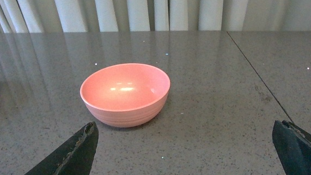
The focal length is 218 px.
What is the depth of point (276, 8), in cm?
70.1
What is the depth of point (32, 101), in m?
0.381
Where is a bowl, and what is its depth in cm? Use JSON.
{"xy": [125, 95], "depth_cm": 38.9}
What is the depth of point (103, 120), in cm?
29.7
